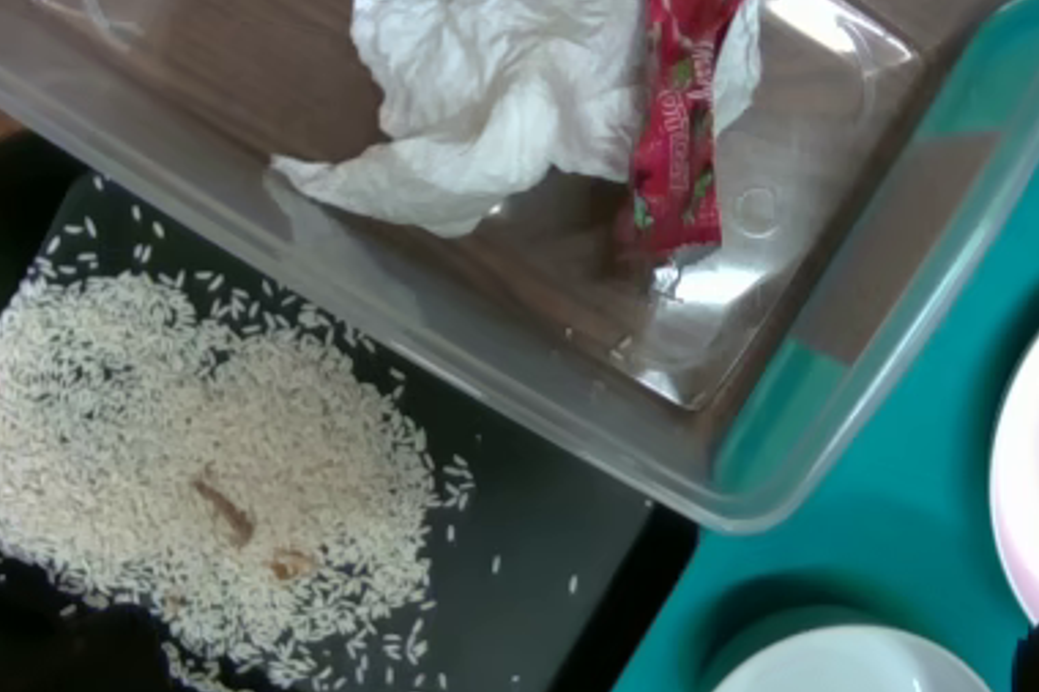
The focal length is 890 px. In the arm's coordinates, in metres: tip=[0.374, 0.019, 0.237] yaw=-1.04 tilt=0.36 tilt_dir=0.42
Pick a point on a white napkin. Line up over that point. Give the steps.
White napkin: pixel (501, 47)
Where the gripper would land: (568, 404)
Offset right in the image ≈ -0.021 m
Offset up in the image ≈ 0.108 m
Image right, in the arm's axes = (cos(yaw), sin(yaw)) = (cos(-1.04), sin(-1.04)) = (0.506, -0.862)
Image up, in the arm's axes = (-sin(yaw), cos(yaw)) = (0.862, 0.506)
Move = offset right × image right + offset up × image up = -0.021 × (0.506, -0.862) + 0.108 × (0.862, 0.506) = (0.082, 0.073) m
Goal = tip + move = (0.374, 0.019) + (0.082, 0.073) = (0.456, 0.092) m
Length of the move = √(0.082² + 0.073²) = 0.110 m
Lined up to begin with (within 0.02 m)? 0.110 ≥ 0.02, so no
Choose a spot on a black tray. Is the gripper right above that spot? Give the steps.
Black tray: pixel (531, 641)
Where the gripper would land: (568, 404)
Offset right in the image ≈ -0.012 m
Offset up in the image ≈ -0.110 m
Image right, in the arm's axes = (cos(yaw), sin(yaw)) = (cos(-1.04), sin(-1.04)) = (0.506, -0.862)
Image up, in the arm's axes = (-sin(yaw), cos(yaw)) = (0.862, 0.506)
Move = offset right × image right + offset up × image up = -0.012 × (0.506, -0.862) + (-0.110) × (0.862, 0.506) = (-0.101, -0.045) m
Goal = tip + move = (0.374, 0.019) + (-0.101, -0.045) = (0.273, -0.026) m
Length of the move = √((-0.101)² + (-0.045)²) = 0.111 m
Lined up (within 0.02 m)? 0.111 ≥ 0.02, so no
